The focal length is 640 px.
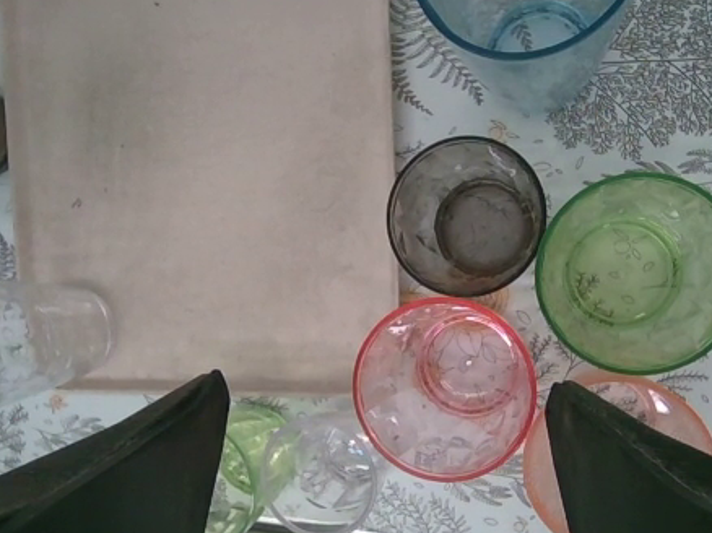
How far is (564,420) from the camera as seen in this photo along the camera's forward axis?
0.130 metres

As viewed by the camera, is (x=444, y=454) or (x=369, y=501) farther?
(x=369, y=501)

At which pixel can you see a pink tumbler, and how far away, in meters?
(446, 390), 0.359 meters

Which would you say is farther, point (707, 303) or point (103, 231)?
point (103, 231)

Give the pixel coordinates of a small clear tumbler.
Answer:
(325, 476)

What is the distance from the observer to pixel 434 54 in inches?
14.74

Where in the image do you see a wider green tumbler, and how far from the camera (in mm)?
[642, 270], 336 mm

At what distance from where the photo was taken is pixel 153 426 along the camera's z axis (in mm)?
109

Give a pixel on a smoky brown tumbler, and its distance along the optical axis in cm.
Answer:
(465, 218), 36.5 cm

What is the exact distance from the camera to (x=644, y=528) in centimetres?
8.8

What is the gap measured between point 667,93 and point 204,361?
31.6cm

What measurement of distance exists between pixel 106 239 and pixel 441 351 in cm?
23.9

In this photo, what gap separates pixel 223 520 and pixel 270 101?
246mm

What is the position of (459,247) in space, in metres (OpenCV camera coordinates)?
(0.059, -0.010, 0.366)

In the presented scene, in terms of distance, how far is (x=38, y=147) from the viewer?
458 millimetres

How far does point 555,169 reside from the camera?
35.3 cm

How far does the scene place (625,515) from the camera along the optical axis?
0.311 ft

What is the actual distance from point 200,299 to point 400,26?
20.8 centimetres

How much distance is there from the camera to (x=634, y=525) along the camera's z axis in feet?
0.299

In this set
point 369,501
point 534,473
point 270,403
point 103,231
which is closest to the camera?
point 534,473

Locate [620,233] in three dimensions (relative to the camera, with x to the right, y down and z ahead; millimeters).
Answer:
(143, -18, 340)
